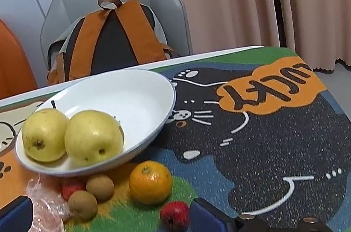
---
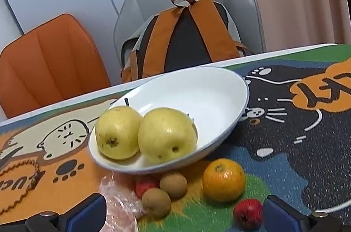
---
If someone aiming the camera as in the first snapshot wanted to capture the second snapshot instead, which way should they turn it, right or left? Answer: left
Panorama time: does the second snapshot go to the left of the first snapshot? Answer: yes
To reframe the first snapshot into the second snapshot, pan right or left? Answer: left
